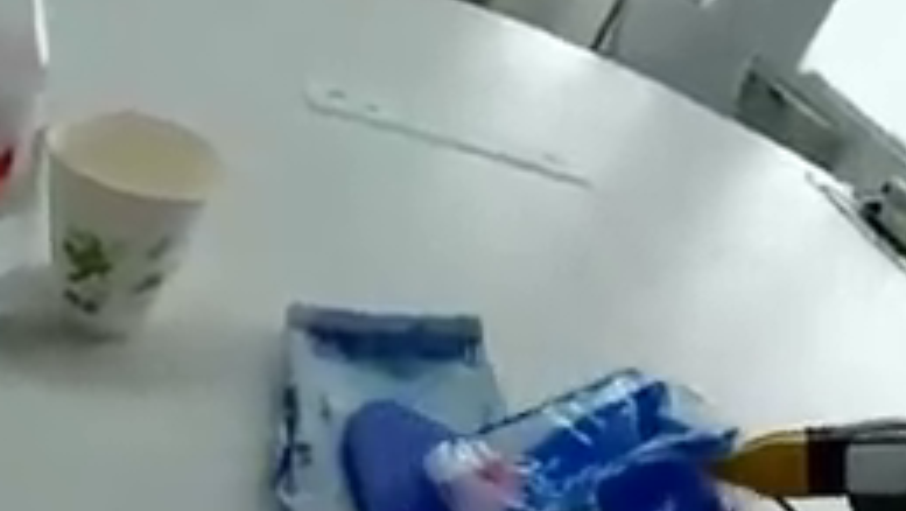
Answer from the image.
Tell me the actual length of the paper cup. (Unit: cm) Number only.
9.1
